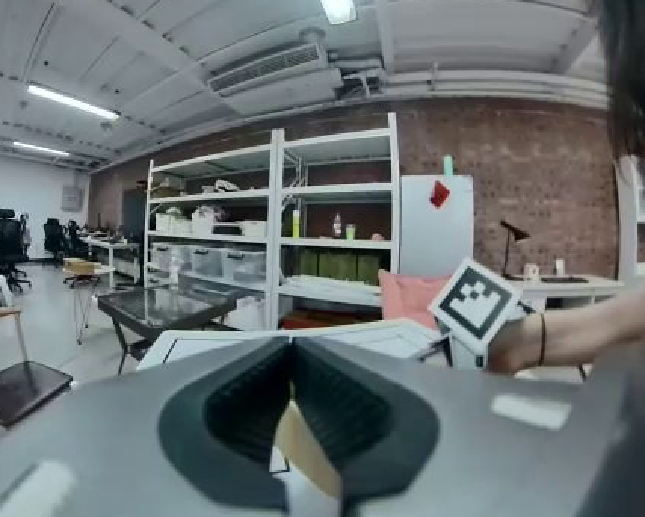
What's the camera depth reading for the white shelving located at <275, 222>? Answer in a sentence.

Relative to the camera, the white shelving located at <275, 222> sits at a depth of 194 cm.

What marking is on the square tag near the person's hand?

It has a black and white blocky pattern, like a printed marker code.

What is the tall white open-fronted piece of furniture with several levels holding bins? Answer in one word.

Shelf

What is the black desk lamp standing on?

The lamp is standing on the white table by the wall on the right.

